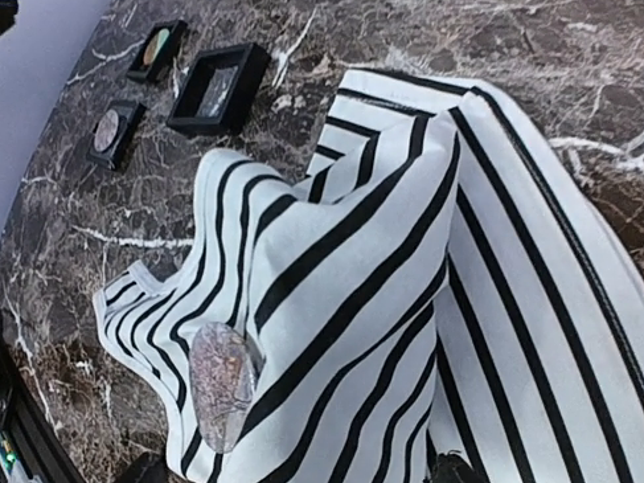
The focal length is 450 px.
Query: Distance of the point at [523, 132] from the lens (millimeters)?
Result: 191 millimeters.
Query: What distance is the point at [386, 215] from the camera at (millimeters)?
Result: 143 millimeters.
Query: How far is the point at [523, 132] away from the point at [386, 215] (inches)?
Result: 3.8 inches.
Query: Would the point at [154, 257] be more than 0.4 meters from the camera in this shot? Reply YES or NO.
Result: NO.
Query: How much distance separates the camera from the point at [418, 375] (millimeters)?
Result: 165 millimeters.
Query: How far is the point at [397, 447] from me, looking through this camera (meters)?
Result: 0.155 meters.
